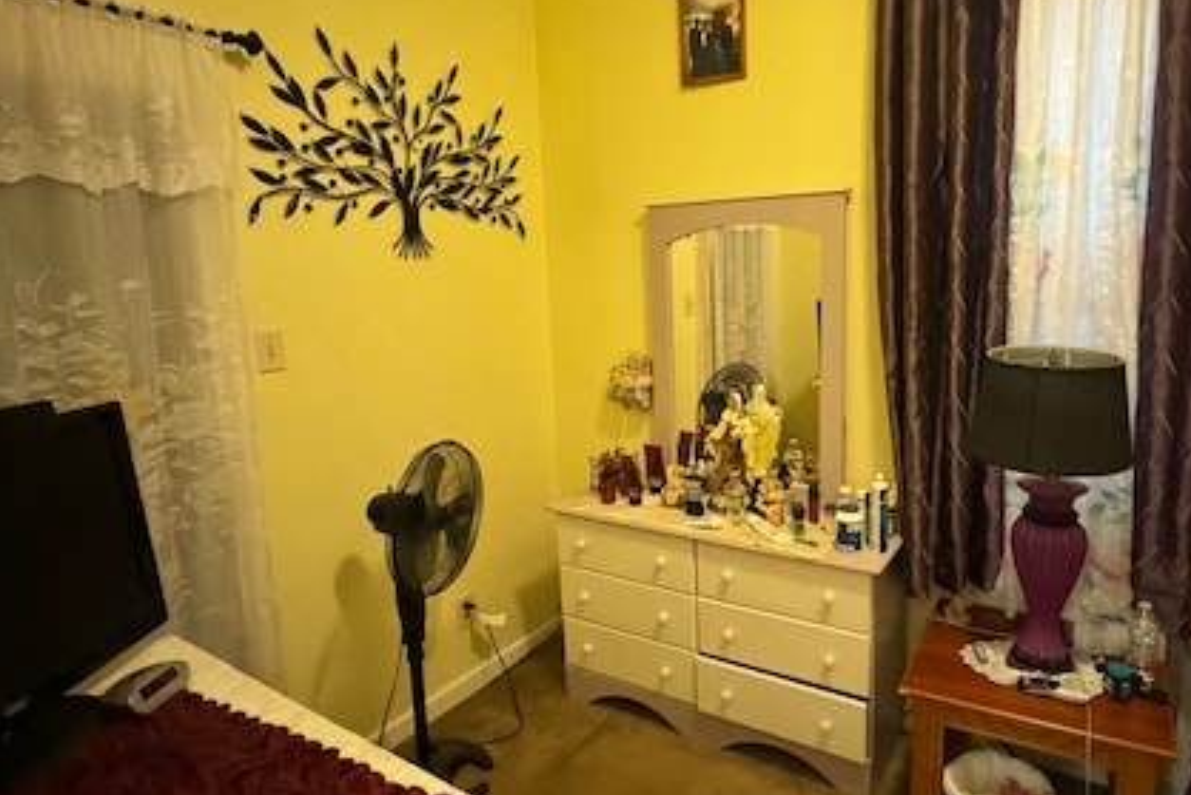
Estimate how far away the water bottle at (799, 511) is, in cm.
212.7
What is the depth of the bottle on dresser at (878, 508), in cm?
196.0
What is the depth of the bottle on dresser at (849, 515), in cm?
195.2
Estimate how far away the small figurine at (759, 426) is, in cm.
223.6
